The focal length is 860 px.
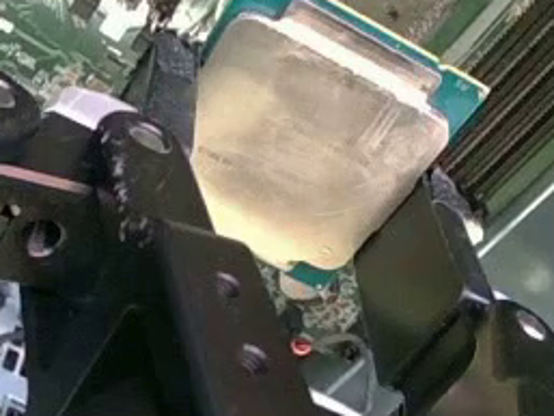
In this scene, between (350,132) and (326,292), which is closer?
(350,132)

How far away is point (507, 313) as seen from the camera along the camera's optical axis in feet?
0.397

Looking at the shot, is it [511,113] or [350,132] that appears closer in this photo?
[350,132]

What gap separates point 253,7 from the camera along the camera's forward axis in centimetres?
13.2

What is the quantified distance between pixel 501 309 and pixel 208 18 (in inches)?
6.50

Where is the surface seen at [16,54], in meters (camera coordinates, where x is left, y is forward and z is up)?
(0.082, 0.267, 0.048)

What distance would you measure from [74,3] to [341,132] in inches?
5.03

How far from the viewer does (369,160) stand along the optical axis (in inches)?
5.73

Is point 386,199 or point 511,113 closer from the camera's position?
point 386,199

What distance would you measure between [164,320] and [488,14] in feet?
0.675

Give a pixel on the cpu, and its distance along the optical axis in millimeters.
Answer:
(317,130), 142 millimeters

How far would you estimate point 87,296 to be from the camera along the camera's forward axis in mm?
106

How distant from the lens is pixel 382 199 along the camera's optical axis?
15.1cm

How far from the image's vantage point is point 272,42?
0.133 metres

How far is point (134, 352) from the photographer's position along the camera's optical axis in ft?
0.293

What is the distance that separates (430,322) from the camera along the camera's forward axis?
13.0 cm

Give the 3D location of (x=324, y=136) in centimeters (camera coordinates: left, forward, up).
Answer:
(-0.8, 14.3, 1.2)
